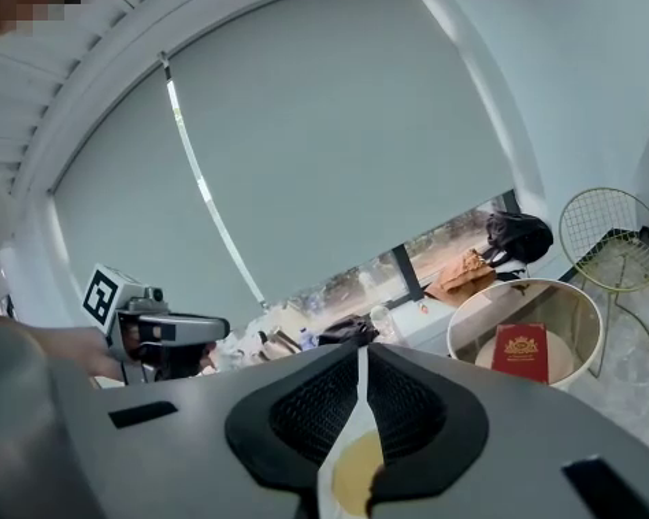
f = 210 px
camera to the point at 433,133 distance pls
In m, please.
The camera is 0.919 m from the point at 433,133.
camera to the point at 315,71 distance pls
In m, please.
The camera is 0.882 m from the point at 315,71.
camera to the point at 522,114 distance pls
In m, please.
The camera is 0.658 m from the point at 522,114.
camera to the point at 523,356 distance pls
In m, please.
The camera is 0.418 m from the point at 523,356.
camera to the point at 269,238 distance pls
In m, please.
The camera is 1.107 m from the point at 269,238.
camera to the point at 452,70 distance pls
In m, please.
The camera is 0.808 m from the point at 452,70.
